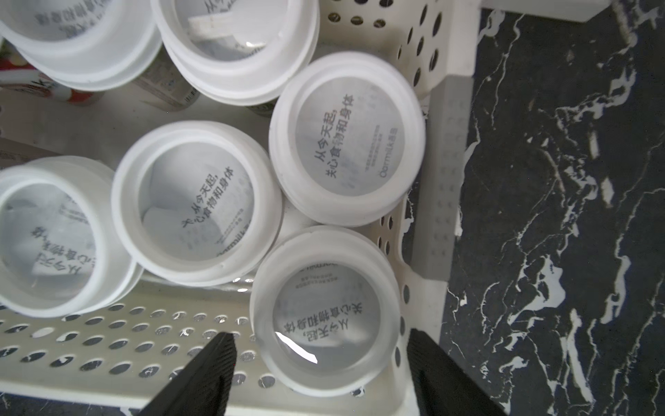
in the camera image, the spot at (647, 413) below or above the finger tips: Below.
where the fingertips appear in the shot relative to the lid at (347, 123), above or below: Below.
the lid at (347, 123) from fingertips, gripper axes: Right 0 inches, up 3 inches, forward 2 inches.
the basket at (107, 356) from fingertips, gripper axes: Left 5 inches, down 1 inch, forward 1 inch.
